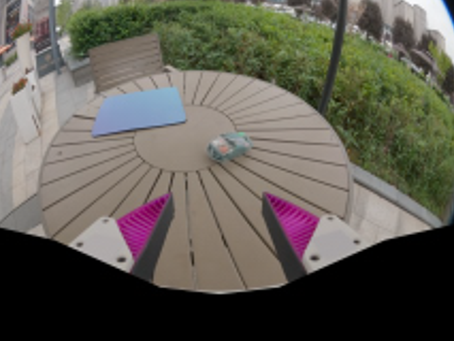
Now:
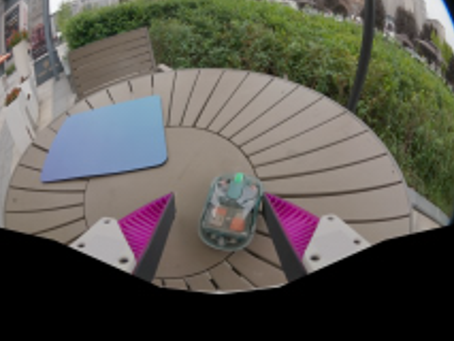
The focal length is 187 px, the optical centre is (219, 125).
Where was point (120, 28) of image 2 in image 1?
[124, 28]
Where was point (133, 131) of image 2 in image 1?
[162, 106]
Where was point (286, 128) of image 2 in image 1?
[257, 108]
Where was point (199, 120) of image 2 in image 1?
[204, 101]
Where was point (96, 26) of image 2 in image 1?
[101, 25]
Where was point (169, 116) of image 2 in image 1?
[184, 98]
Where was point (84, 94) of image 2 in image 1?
[101, 86]
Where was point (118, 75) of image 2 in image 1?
[129, 72]
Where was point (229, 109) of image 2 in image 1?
[222, 97]
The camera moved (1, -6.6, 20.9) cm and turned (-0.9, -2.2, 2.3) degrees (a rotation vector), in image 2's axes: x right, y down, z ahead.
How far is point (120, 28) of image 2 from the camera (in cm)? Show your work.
Match in image 1: (124, 28)
Lens distortion: too large to triangulate
Estimated depth ≈ 258.6 cm
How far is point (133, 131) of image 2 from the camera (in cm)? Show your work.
Match in image 1: (162, 106)
Lens distortion: too large to triangulate
Estimated depth ≈ 30.6 cm
